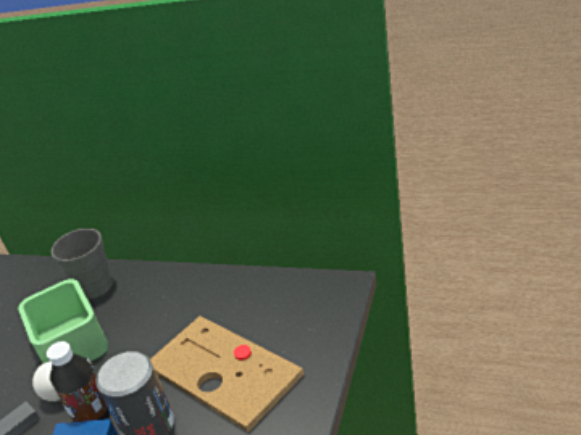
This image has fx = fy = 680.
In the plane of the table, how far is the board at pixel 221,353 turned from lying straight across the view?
approx. 39 degrees
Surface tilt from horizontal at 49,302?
approx. 89 degrees
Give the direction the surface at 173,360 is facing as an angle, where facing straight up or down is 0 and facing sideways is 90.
approx. 0 degrees
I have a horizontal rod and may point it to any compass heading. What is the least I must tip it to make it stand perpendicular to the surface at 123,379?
approx. 90 degrees
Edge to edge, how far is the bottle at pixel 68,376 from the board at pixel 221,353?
approx. 75 millimeters
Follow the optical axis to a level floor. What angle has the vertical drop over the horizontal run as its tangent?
approx. 35 degrees
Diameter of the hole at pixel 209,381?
approx. 37 millimeters
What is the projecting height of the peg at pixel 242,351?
approx. 6 millimeters
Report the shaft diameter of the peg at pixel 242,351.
approx. 25 millimeters
